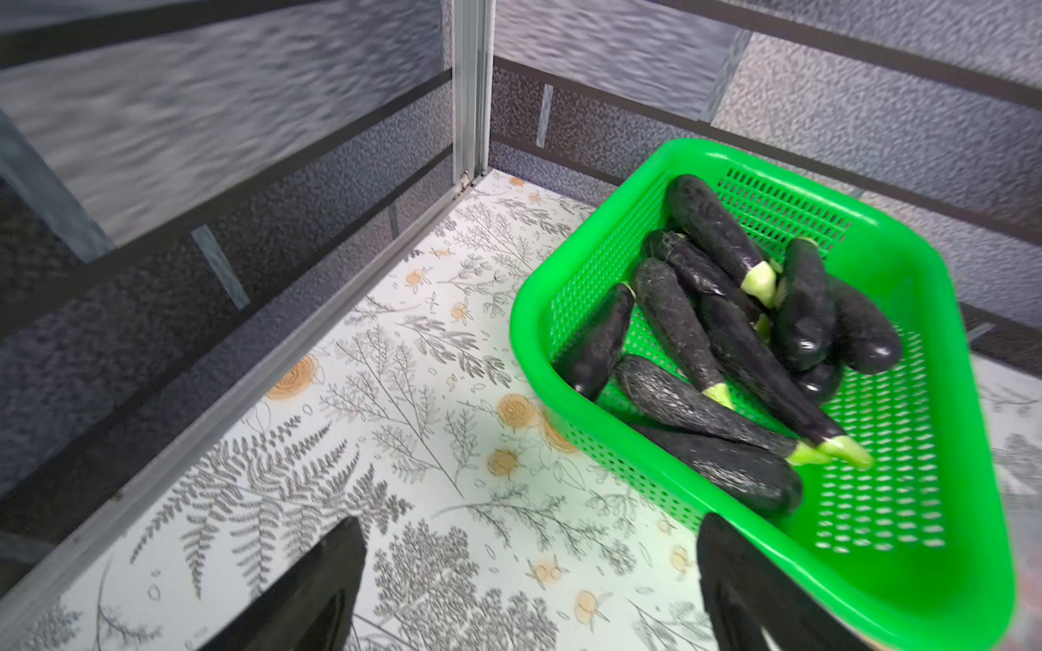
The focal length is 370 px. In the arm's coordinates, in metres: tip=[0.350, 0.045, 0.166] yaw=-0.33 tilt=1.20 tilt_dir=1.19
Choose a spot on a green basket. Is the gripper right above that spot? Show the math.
Green basket: at (524, 314)
Where the gripper would land: (488, 605)
Gap right in the picture ≈ 0.005 m
Gap up in the picture ≈ 0.120 m
Picture right, in the arm's axes = (cos(yaw), sin(yaw)) = (cos(-0.33), sin(-0.33)) = (0.946, -0.324)
Picture up, in the arm's axes = (-sin(yaw), cos(yaw)) = (0.324, 0.946)
Move = gap right · picture right + gap up · picture up = 0.005 · (0.946, -0.324) + 0.120 · (0.324, 0.946) = (0.044, 0.112) m
New position = tip + move = (0.350, 0.045) + (0.044, 0.112) = (0.394, 0.157) m
Length of the move = √(0.044² + 0.112²) = 0.120 m
Lined up (within 0.02 m)? 0.120 ≥ 0.02, so no
